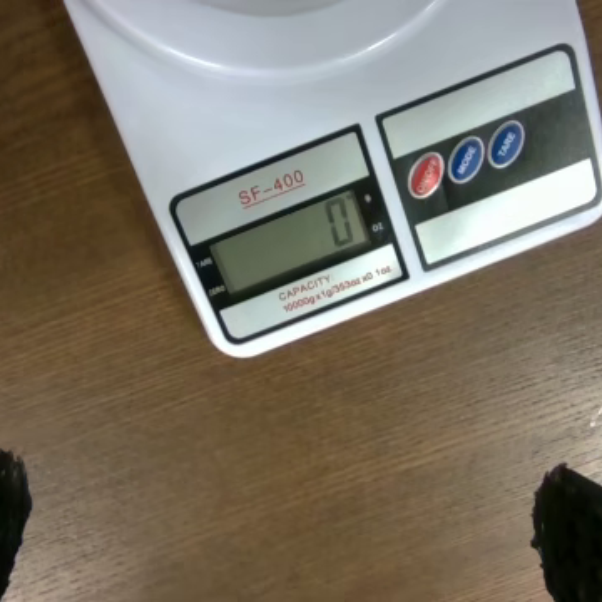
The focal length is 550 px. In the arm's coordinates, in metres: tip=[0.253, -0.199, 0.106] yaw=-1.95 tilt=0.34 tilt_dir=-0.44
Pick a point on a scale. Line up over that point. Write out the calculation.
Scale: pixel (363, 134)
Spot straight below the gripper: (282, 355)
Gap right in the image ≈ 0.026 m
Gap up in the image ≈ 0.079 m
Image right, in the arm's axes = (cos(yaw), sin(yaw)) = (cos(-1.95), sin(-1.95)) = (-0.370, -0.929)
Image up, in the arm's axes = (-sin(yaw), cos(yaw)) = (0.929, -0.370)
Move = gap right · image right + gap up · image up = 0.026 · (-0.370, -0.929) + 0.079 · (0.929, -0.370) = (0.064, -0.053) m
Target = tip + move = (0.253, -0.199) + (0.064, -0.053) = (0.317, -0.252) m
Distance to move = √(0.064² + (-0.053)²) = 0.083 m
Lined up before moving (within 0.02 m)? 0.083 ≥ 0.02, so no
